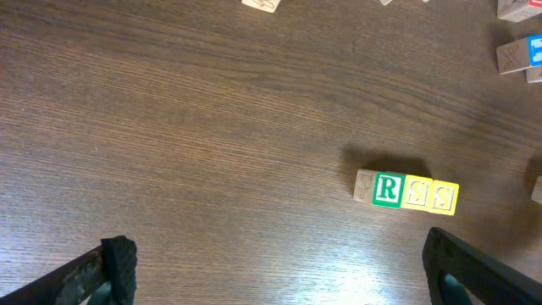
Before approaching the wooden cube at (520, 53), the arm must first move 25.9 cm right and 4.0 cm up.
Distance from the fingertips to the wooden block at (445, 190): 22.9 cm.
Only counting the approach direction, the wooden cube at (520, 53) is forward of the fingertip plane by 23.0 cm.
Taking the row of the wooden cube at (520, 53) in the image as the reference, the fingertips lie below it.
